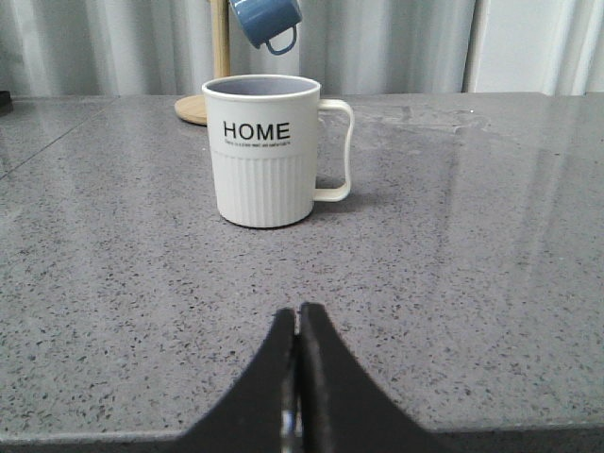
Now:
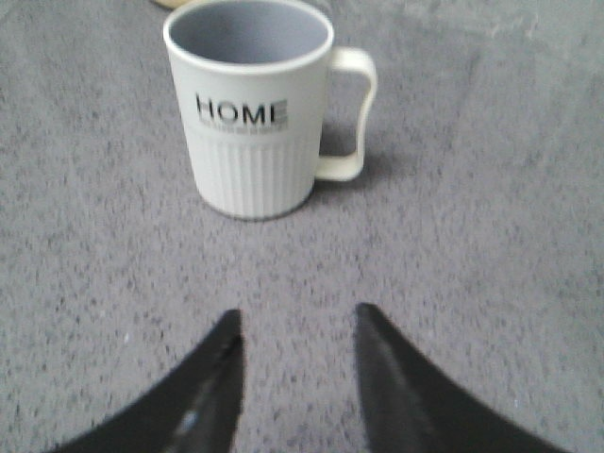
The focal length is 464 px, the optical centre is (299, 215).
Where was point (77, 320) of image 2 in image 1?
[123, 284]
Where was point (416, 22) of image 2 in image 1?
[392, 126]
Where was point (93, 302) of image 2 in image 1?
[136, 275]
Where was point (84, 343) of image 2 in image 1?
[129, 296]
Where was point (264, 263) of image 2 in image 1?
[274, 252]
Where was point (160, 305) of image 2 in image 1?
[190, 275]
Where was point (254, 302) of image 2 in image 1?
[266, 272]
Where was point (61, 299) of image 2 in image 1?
[110, 274]
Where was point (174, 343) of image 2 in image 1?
[201, 295]
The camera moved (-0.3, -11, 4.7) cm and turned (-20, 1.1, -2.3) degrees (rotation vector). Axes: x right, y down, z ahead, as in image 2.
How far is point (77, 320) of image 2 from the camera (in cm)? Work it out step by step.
Match in image 1: (123, 284)
Lens distortion: small
Corrected for the turn = (123, 284) rotated by (20, -1.1, 2.3) degrees = (111, 113)
Parallax in y = 113 - 320 = -207 px
Pixels from centre = 113 - 215 = -102 px
Depth = (focal length × move down - pixels from centre × move ahead) / parallax = (464 × (-11) - (-102) × 4.7) / (-207) = (-5104 - (-479.4)) / (-207) = -4624.6 / (-207) = 22.3 cm
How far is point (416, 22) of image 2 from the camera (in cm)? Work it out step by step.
Match in image 1: (392, 126)
Lens distortion: small
Corrected for the turn = (392, 126) rotated by (20, -1.1, 2.3) degrees = (403, -57)
Parallax in y = -57 - 22 = -79 px
Pixels from centre = -57 - 215 = -272 px
Depth = (focal length × move down - pixels from centre × move ahead) / parallax = (464 × (-11) - (-272) × 4.7) / (-79) = (-5104 - (-1278.4)) / (-79) = -3825.6 / (-79) = 48.4 cm
